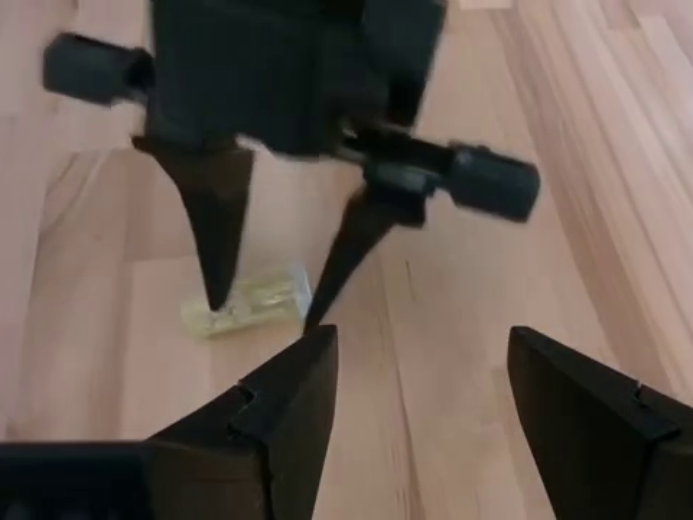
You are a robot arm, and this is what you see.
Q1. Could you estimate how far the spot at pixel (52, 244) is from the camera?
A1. 10.5 inches

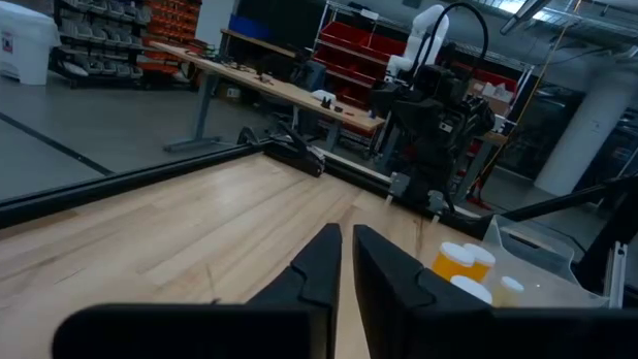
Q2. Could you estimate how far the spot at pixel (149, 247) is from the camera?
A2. 14.0 inches

